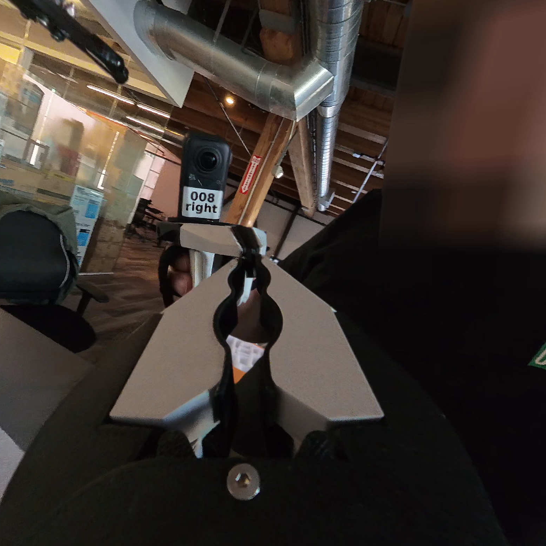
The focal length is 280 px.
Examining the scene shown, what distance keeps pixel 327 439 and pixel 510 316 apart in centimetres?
24.0

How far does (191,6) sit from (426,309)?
4.299 metres

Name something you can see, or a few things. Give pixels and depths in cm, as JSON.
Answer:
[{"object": "office chair", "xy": [22, 258], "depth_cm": 128.7}, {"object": "metal duct", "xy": [236, 69], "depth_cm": 250.8}]

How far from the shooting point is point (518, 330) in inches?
8.86

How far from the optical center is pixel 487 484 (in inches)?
8.40

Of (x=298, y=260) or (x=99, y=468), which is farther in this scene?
(x=298, y=260)

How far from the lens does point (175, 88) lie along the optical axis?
347.2cm

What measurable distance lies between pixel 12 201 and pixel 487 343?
180.9 centimetres

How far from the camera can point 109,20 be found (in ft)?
7.921

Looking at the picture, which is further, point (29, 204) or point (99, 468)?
point (29, 204)

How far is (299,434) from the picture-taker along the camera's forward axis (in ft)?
0.229

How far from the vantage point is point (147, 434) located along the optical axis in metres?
0.058

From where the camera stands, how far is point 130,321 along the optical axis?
269.0 cm

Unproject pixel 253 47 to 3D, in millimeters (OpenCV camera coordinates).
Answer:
(-227, -2273, 2968)

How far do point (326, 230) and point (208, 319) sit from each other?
355 millimetres

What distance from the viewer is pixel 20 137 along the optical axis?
2.154 m

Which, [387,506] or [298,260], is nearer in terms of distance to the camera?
[387,506]

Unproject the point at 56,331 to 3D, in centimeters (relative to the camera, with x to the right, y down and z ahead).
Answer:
(-102.7, 28.2, 124.0)
